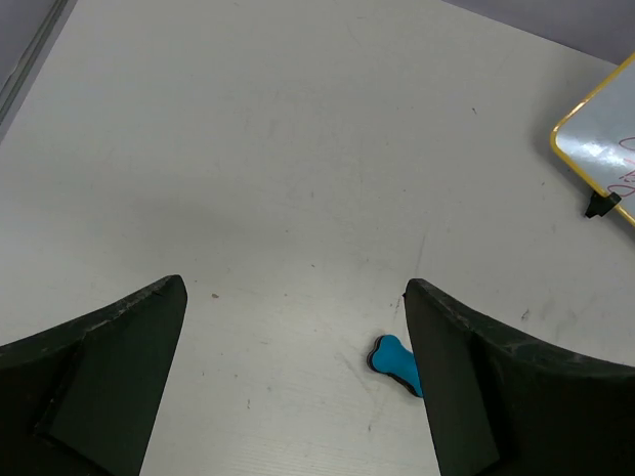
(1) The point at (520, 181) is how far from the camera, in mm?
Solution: roughly 524 mm
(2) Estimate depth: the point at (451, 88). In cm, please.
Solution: roughly 54.4 cm
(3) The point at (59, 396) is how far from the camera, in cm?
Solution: roughly 7.6 cm
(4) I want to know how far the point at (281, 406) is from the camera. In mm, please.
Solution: roughly 386 mm
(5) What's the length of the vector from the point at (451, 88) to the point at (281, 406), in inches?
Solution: roughly 17.8 in
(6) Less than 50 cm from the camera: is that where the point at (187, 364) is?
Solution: yes
